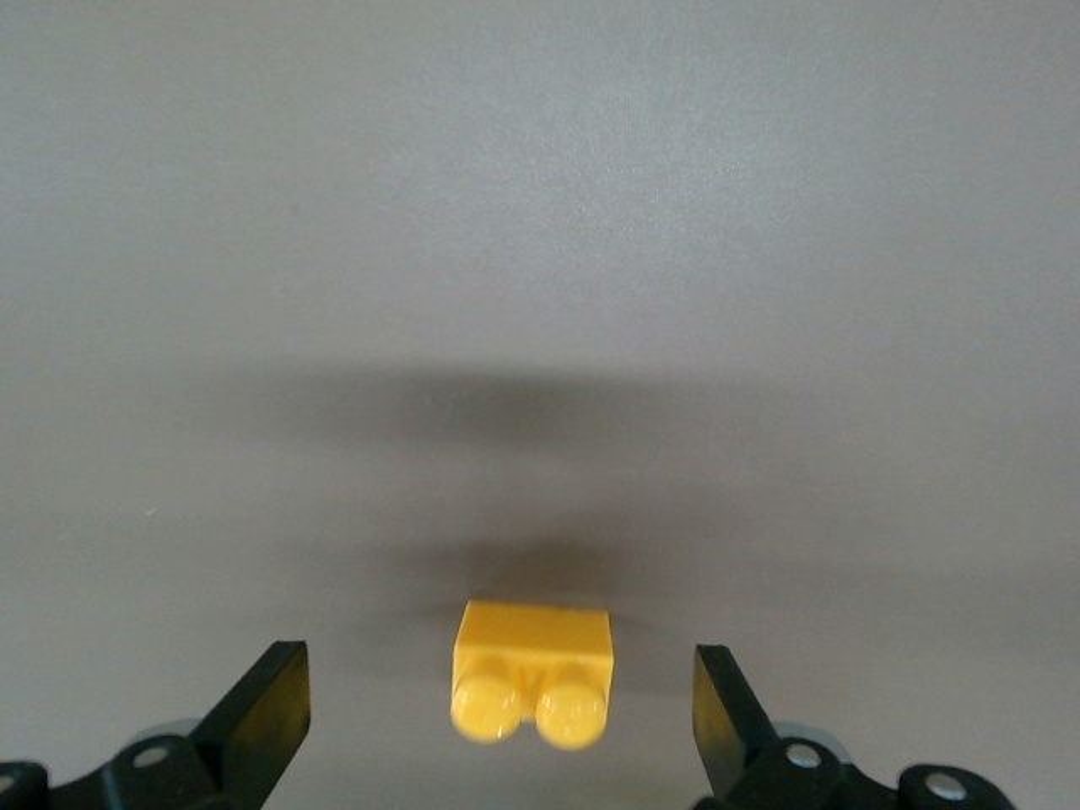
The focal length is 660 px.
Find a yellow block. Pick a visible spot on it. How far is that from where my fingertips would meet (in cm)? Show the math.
Where the fingertips would meet: pixel (504, 659), depth: about 16.4 cm
Yellow block: pixel (530, 662), depth: about 25.0 cm
Ahead = object depth - fingertip depth = 25.0 - 16.4 = 8.6 cm
Right of the fingertips: about 0.5 cm
Down from the fingertips: about 3.4 cm
Total distance = sqrt(ahead^2 + right^2 + down^2) = sqrt(8.6^2 + 0.5^2 + 3.4^2) = 9.3 cm
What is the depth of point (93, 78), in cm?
24.5
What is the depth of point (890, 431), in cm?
26.8
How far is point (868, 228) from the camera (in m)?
0.252
